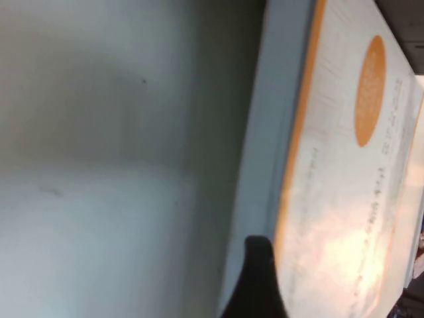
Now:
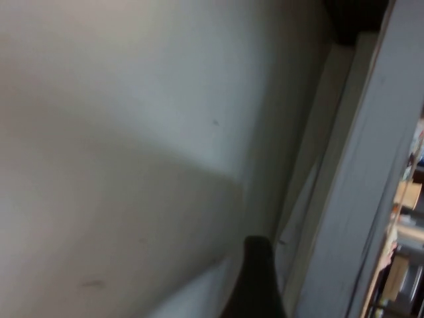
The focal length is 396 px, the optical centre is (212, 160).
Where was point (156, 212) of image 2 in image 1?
[101, 150]
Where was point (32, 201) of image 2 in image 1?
out of view
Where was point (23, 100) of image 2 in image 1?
out of view
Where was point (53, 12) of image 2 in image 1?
out of view
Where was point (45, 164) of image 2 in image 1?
out of view
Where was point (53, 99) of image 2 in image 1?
out of view
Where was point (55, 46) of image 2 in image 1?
out of view
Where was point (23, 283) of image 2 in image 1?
out of view
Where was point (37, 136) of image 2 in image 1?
out of view
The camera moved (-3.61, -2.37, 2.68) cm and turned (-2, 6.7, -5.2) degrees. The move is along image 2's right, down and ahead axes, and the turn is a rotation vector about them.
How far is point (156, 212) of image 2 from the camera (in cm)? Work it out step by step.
Match in image 1: (101, 150)
Lens distortion: small
Without the rotation = (101, 150) rotated by (2, -6.7, 5.2) degrees = (51, 123)
Shift in x = 51 − 156 = -105 px
Pixels from centre = 51 − 212 = -161 px
Depth = (focal length × move right − pixels from centre × move ahead) ÷ shift = (396 × (-3.61) − (-161) × 2.68) ÷ (-105) = (-1429.56 − (-431.48)) ÷ (-105) = -998.08 ÷ (-105) = 9.5 cm
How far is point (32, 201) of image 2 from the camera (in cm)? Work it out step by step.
Match in image 1: out of view, so can't triangulate
Depth by eye ≈ 6.5 cm
